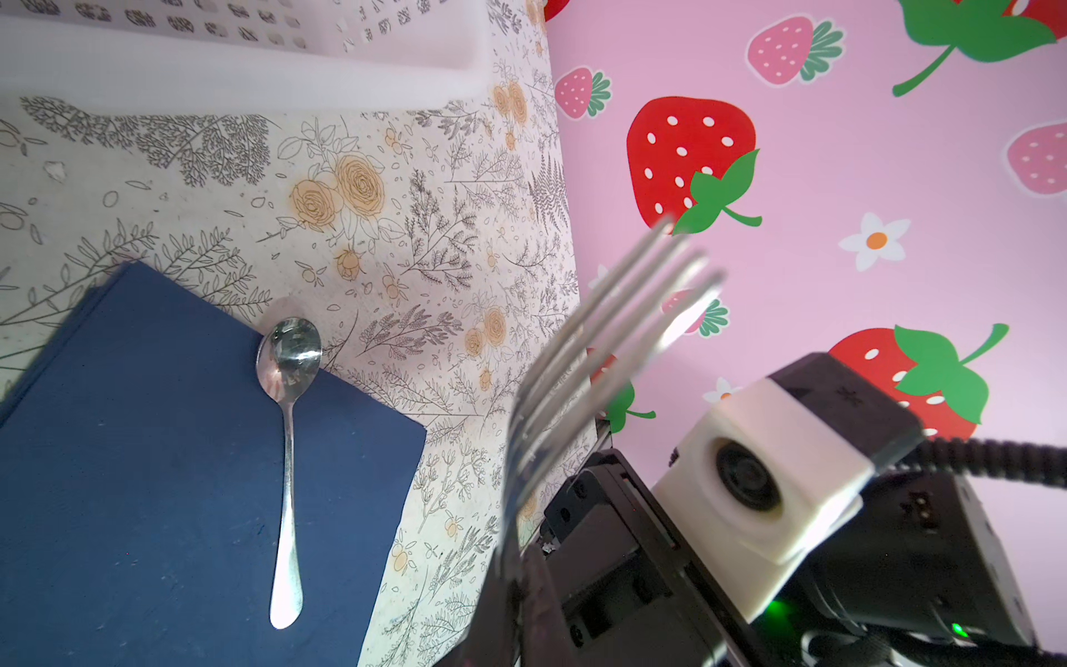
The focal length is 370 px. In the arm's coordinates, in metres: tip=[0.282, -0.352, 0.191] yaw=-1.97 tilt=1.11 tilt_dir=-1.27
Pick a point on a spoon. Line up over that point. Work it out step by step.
Spoon: at (290, 348)
Where the gripper would land: (217, 490)
Error right in the picture ≈ 0.021 m
Error up in the picture ≈ 0.069 m
Picture right, in the arm's axes = (cos(yaw), sin(yaw)) = (cos(-1.97), sin(-1.97)) = (-0.389, -0.921)
Picture up, in the arm's axes = (-sin(yaw), cos(yaw)) = (0.921, -0.389)
Move = error right × picture right + error up × picture up = 0.021 × (-0.389, -0.921) + 0.069 × (0.921, -0.389) = (0.055, -0.046) m
Goal = tip + move = (0.282, -0.352) + (0.055, -0.046) = (0.337, -0.398) m
Distance to move = √(0.055² + (-0.046)²) = 0.072 m
Lined up already (within 0.02 m)? 0.072 ≥ 0.02, so no
